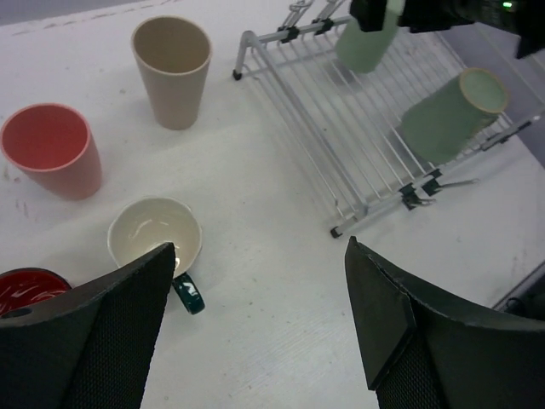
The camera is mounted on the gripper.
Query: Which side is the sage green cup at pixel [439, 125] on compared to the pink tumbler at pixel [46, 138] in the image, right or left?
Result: right
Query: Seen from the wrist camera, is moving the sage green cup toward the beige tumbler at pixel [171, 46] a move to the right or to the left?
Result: left
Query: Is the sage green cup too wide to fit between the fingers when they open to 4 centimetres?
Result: yes
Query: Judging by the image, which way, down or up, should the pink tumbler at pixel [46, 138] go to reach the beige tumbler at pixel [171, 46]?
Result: up
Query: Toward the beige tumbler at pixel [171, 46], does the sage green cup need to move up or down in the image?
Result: up
